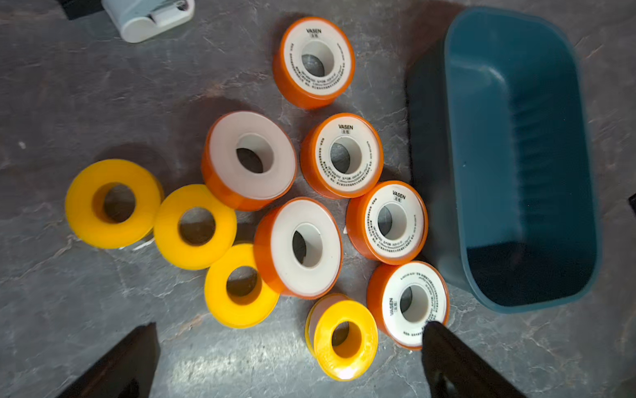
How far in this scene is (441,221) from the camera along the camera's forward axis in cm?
25.0

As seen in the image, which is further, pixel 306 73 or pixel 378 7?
pixel 378 7

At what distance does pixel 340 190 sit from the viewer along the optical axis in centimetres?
24.1

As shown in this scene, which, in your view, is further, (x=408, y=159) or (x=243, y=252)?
(x=408, y=159)

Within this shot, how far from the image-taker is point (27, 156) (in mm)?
175

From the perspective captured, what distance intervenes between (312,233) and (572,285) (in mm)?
246

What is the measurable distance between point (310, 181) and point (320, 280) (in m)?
0.08

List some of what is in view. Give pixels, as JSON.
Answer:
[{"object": "sealing tape", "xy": [298, 248]}]

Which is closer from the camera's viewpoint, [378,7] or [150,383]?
[150,383]

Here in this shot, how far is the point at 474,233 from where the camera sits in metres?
0.32

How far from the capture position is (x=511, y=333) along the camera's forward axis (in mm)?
338

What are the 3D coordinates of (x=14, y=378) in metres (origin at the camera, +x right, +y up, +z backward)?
(-0.206, -0.114, -0.172)

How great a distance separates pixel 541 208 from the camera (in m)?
0.32

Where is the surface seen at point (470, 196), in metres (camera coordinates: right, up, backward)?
(0.162, 0.003, -0.319)

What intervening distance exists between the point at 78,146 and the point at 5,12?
0.345 ft

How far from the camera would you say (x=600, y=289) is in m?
0.39

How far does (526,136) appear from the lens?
13.02 inches

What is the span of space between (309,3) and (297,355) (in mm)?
307
